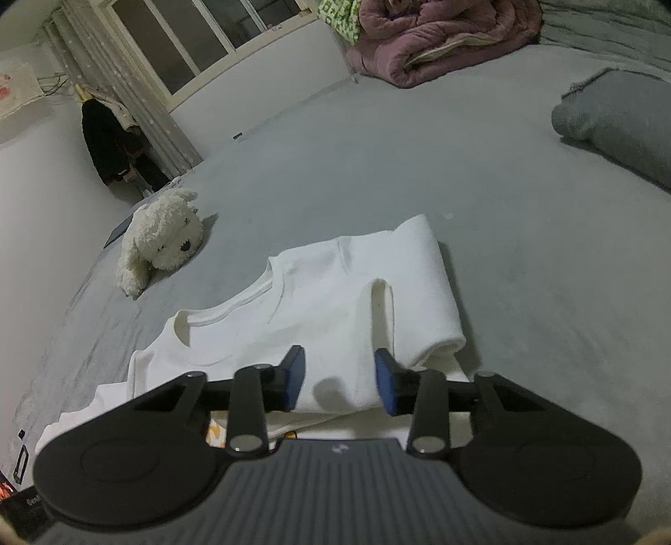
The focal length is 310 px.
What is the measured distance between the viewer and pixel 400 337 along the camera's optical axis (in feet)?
0.551

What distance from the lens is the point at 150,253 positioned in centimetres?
48.2

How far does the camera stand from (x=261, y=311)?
28.9 cm

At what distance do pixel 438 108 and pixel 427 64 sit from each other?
269 millimetres

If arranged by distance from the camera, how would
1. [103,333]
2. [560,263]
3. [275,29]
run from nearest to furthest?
1. [560,263]
2. [103,333]
3. [275,29]

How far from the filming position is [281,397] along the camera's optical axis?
97 mm

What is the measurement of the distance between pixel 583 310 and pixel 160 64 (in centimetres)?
288.0

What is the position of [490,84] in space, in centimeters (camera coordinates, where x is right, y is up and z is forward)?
(28.2, 36.1, 44.3)

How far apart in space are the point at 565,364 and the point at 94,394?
1.716 feet

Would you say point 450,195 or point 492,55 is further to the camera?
point 492,55

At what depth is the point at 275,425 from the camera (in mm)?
182

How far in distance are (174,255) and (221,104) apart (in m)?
2.109

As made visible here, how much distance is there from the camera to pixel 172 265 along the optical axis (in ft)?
1.612

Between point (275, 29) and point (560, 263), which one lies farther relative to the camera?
point (275, 29)

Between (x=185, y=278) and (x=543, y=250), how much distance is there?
18.44 inches

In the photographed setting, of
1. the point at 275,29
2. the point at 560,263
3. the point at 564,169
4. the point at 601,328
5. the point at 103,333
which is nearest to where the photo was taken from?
the point at 601,328

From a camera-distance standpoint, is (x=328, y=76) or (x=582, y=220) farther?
(x=328, y=76)

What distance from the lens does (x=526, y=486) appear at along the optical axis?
3.9 centimetres

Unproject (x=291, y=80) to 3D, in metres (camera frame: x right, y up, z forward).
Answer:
(-0.340, 1.464, 1.946)

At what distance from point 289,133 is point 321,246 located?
652 millimetres

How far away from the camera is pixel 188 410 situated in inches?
2.70

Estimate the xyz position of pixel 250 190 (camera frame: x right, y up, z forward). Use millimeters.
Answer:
(-170, 174, 581)

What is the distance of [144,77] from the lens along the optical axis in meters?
1.734
